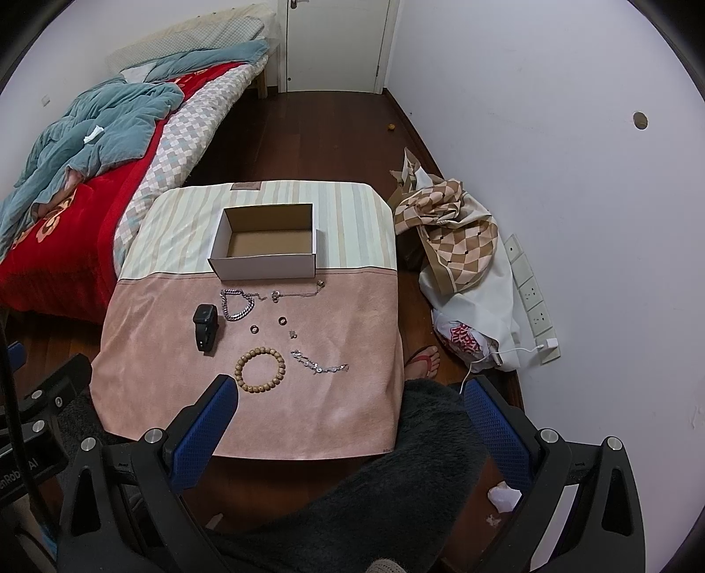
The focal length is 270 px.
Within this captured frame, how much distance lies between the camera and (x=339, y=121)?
1.634 metres

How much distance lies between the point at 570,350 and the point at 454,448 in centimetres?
56.0

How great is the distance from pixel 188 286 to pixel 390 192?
1.117 m

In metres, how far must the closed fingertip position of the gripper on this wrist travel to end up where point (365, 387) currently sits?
0.297

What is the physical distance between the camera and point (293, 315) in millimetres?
452

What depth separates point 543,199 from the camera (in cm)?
64.5

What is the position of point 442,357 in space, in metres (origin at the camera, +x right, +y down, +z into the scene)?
(0.321, 0.204, 0.902)

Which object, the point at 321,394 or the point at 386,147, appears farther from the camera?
the point at 386,147

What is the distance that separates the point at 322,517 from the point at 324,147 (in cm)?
167.8

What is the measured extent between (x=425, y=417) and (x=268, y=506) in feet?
2.036

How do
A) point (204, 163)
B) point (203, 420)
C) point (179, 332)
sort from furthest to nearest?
1. point (204, 163)
2. point (179, 332)
3. point (203, 420)

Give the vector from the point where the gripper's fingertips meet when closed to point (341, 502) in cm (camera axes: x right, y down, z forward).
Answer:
(-1.4, 23.6, 16.0)

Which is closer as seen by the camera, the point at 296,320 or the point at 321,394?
the point at 321,394

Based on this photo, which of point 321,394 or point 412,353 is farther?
point 412,353

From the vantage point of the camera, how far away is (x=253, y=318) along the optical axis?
0.442m

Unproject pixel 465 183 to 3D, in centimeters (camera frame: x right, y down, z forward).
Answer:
(52.8, -53.1, 109.0)

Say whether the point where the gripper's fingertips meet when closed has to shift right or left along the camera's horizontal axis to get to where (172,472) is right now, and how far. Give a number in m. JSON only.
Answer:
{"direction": "left", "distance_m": 0.053}

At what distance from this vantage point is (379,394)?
0.402m

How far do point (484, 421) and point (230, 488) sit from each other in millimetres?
880

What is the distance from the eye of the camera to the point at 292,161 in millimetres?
1354

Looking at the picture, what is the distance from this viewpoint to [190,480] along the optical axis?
61mm

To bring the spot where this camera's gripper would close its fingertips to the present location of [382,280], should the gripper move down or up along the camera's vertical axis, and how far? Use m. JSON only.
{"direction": "up", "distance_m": 0.070}

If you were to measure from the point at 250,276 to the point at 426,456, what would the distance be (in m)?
0.413

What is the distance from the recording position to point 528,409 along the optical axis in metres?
0.739

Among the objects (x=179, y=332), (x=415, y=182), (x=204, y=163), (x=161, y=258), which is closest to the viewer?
(x=179, y=332)

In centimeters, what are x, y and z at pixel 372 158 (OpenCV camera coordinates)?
(12.8, -81.8, 143.3)

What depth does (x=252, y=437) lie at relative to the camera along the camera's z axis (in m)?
0.352
